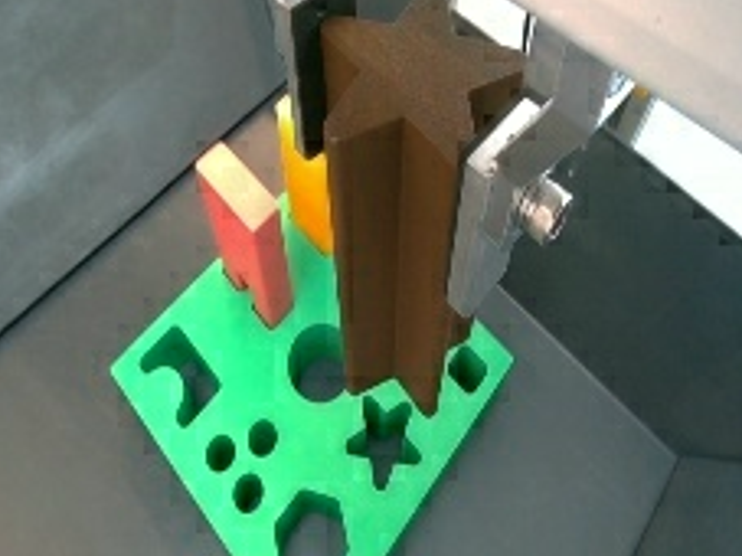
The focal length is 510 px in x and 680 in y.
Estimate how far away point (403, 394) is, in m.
0.398
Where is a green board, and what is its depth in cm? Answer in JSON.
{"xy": [256, 420], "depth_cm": 38.7}
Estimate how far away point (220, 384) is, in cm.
40.4
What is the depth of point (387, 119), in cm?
12.4
